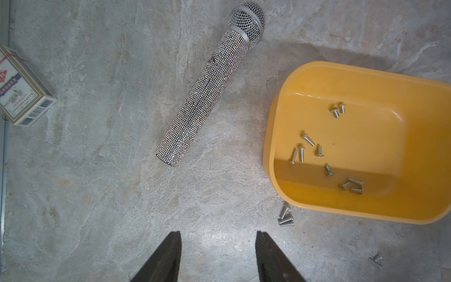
> How far would my fingertips travel in a straight line to get to the glittery microphone at column 207, row 98? (in cm)
15.8 cm
